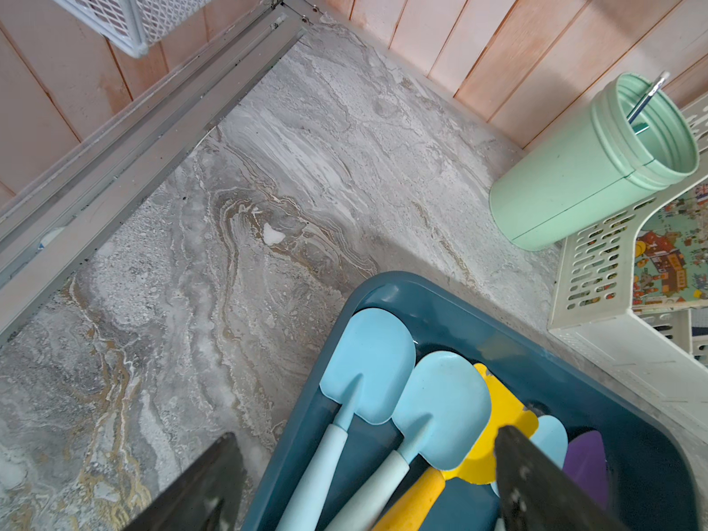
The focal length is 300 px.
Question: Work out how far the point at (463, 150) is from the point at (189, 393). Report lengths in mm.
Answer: 394 mm

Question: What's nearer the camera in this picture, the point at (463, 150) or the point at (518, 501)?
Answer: the point at (518, 501)

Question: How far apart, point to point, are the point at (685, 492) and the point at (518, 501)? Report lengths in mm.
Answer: 298 mm

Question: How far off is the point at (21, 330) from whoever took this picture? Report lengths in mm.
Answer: 212 mm

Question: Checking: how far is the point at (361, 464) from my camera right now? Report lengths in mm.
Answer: 236 mm

